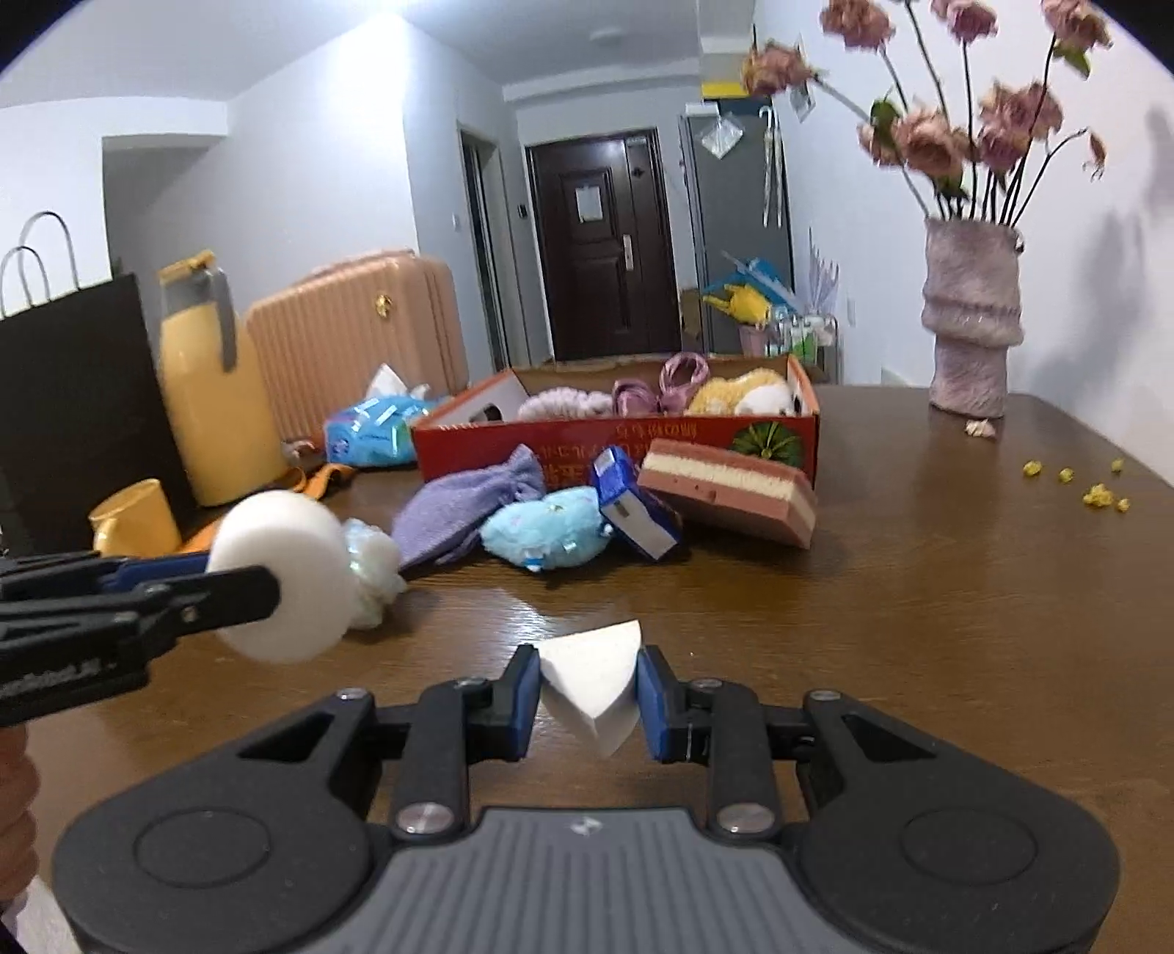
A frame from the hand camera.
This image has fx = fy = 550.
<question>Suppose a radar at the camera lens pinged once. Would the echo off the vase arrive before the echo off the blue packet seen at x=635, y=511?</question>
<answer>no</answer>
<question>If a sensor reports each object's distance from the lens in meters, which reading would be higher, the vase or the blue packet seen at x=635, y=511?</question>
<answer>the vase</answer>
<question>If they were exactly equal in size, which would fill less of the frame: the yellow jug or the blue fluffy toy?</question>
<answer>the yellow jug</answer>
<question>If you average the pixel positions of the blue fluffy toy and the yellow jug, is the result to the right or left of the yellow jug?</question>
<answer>right</answer>
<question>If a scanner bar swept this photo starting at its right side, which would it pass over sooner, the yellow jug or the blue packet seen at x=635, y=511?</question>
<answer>the blue packet</answer>
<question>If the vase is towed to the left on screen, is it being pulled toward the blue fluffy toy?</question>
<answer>yes</answer>
